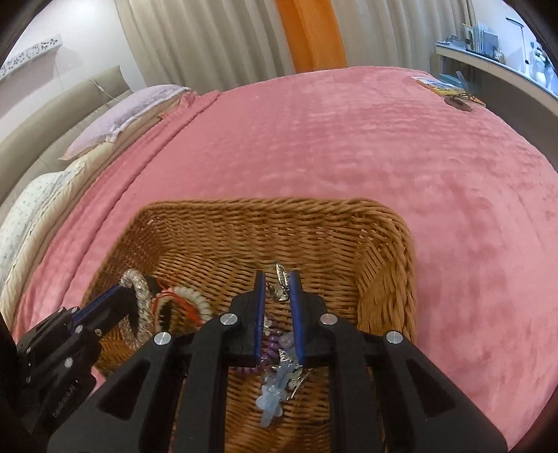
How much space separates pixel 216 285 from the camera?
195 mm

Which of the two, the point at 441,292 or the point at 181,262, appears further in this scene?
the point at 181,262

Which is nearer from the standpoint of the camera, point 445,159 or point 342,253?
point 342,253

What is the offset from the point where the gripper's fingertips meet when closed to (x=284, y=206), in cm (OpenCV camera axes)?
(0.4, -5.2, 3.9)

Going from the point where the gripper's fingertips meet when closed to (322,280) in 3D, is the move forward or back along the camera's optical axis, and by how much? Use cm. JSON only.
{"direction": "forward", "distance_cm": 4.3}

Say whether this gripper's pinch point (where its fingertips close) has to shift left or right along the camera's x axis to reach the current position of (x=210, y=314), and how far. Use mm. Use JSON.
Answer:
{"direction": "left", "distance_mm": 52}

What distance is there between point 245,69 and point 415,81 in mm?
1387

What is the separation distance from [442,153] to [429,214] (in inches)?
5.94

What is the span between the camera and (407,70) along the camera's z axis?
0.72 m

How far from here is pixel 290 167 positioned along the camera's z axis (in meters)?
0.31

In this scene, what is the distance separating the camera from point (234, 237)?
0.661 feet

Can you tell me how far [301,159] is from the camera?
0.32 meters

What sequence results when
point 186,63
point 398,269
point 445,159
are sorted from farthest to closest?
point 186,63, point 445,159, point 398,269

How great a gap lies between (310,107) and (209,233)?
1.465ft

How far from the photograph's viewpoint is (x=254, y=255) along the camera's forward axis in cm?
20.0

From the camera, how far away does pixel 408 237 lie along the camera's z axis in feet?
0.39

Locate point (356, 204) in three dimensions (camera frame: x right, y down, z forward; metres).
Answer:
(0.057, -0.016, 0.149)

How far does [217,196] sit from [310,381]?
0.27 m

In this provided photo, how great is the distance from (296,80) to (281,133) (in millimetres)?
635

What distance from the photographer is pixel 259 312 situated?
0.08m

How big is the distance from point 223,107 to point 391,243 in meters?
0.84

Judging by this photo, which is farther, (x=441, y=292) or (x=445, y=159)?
(x=445, y=159)

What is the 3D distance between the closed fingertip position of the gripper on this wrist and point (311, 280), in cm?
5.4

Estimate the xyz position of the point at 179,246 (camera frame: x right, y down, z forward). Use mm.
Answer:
(-119, 24, 240)

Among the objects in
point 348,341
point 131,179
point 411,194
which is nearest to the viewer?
point 348,341

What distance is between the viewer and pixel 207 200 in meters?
0.20

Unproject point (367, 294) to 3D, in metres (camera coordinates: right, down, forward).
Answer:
(0.065, 0.050, 0.143)
